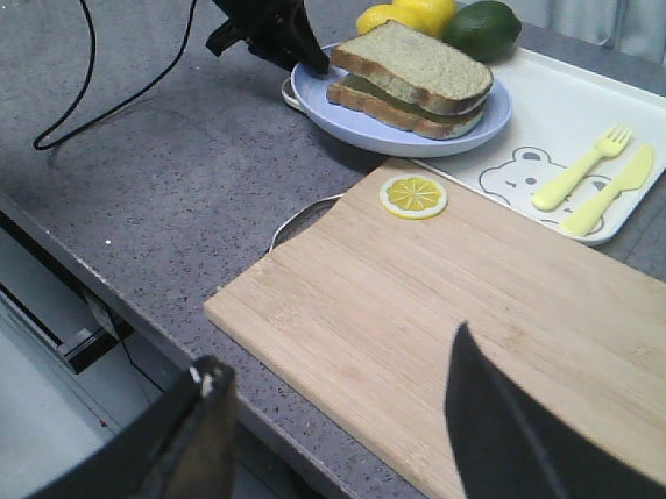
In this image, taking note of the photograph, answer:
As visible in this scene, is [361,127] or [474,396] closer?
[474,396]

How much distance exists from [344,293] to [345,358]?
56 mm

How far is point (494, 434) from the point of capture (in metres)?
0.088

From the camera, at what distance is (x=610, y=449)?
0.342 meters

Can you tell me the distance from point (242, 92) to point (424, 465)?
1.522 ft

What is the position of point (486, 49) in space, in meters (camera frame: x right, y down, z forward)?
(0.175, -0.229, 0.656)

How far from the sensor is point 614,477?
7.0 cm

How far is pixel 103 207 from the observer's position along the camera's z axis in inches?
20.25

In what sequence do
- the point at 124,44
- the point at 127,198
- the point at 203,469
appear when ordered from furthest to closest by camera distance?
the point at 124,44
the point at 127,198
the point at 203,469

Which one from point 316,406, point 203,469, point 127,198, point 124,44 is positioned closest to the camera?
point 203,469

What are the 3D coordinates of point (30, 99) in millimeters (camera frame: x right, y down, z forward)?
(-338, -168, 640)

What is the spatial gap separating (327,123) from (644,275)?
0.293 metres

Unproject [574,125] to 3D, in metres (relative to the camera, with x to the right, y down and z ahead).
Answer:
(0.249, -0.129, 0.597)

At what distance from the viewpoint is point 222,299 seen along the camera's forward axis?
0.421 meters

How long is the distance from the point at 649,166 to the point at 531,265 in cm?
19.6

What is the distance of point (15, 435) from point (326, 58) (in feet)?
3.722

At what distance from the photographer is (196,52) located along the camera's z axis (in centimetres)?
71.4

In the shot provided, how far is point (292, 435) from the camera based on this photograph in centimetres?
36.5

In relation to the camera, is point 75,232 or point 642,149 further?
point 642,149

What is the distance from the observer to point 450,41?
0.667 metres

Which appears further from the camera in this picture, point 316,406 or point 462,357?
point 316,406

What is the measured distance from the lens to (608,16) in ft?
2.304

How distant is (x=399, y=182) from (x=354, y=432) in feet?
0.765
